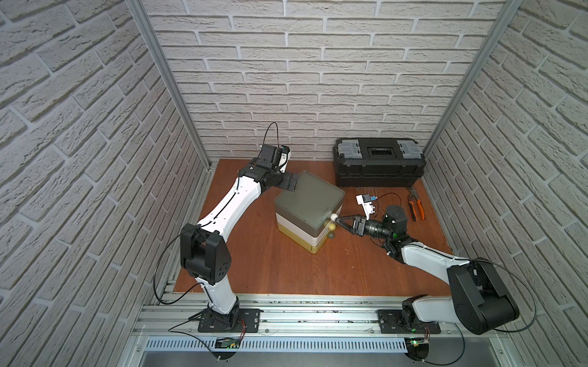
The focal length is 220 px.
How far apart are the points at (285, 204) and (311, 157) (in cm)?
50.1
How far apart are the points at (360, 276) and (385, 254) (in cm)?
14.1
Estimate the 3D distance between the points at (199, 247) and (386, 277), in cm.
68.7
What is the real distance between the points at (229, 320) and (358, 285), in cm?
46.2
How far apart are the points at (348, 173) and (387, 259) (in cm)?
40.5
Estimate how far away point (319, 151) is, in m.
1.208
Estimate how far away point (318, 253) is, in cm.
91.3
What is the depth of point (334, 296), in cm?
82.8
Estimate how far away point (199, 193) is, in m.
1.162
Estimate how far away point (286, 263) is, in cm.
88.8
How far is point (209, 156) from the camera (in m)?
1.242
